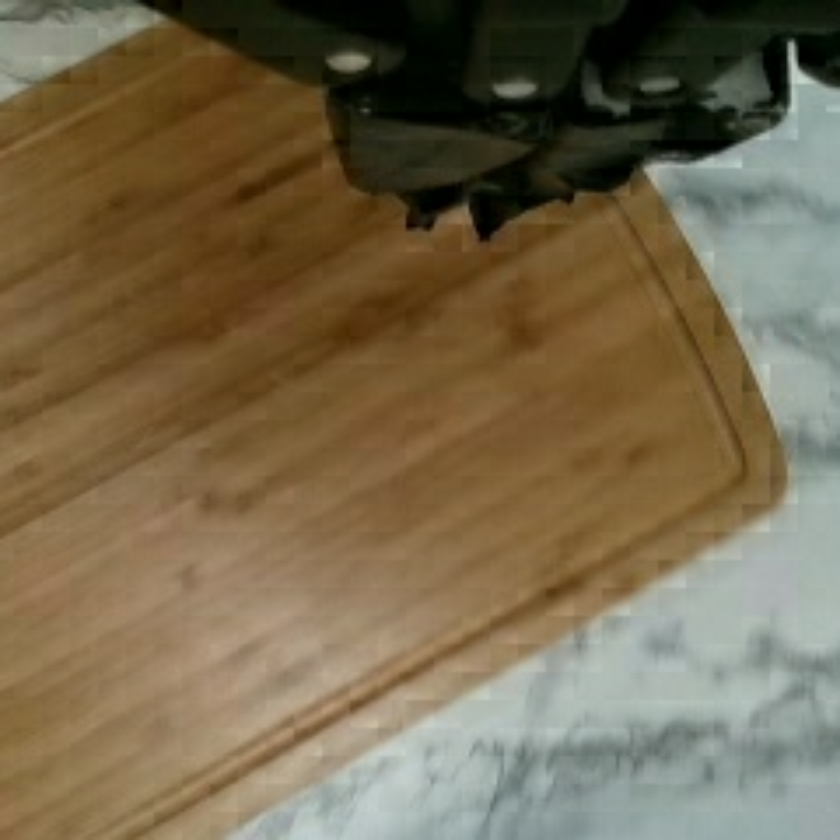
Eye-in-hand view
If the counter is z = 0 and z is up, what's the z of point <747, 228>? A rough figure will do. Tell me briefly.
Relative to the counter, the height of point <747, 228> is 0 cm.
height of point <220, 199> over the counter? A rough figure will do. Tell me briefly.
Point <220, 199> is 2 cm above the counter.
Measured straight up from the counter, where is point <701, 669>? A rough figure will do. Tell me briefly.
Relative to the counter, the height of point <701, 669> is 0 cm.
